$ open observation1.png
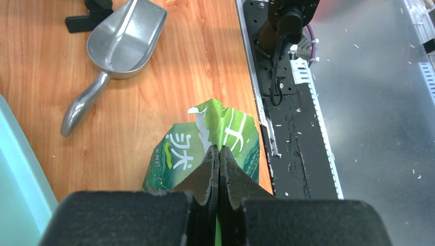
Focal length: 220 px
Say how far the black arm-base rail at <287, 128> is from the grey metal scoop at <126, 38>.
11.7 inches
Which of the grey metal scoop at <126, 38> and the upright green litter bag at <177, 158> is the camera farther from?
The grey metal scoop
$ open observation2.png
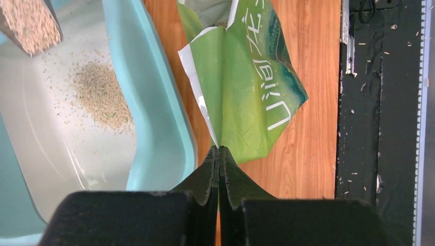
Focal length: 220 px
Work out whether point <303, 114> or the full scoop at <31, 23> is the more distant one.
Point <303, 114>
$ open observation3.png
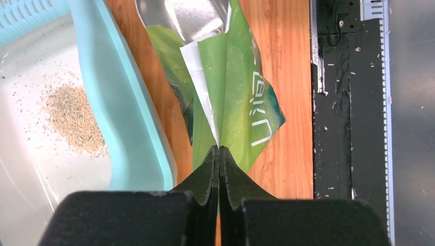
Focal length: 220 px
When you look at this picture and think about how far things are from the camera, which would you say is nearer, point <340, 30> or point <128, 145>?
Point <128, 145>
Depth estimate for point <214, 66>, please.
5.3 inches
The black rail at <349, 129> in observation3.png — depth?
15.2 inches
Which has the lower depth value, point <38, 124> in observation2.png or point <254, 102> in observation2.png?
Point <254, 102> in observation2.png
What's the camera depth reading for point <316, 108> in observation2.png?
15.3 inches
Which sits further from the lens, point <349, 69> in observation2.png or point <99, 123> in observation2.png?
Point <99, 123> in observation2.png
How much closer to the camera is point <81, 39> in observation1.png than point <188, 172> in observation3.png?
3.7 inches
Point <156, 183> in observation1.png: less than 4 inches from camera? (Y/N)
N
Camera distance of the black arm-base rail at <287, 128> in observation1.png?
15.2 inches
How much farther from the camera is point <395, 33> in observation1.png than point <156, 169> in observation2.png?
11.1 inches
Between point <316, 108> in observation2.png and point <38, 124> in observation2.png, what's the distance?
21.5 inches
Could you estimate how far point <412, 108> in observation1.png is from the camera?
19.4 inches
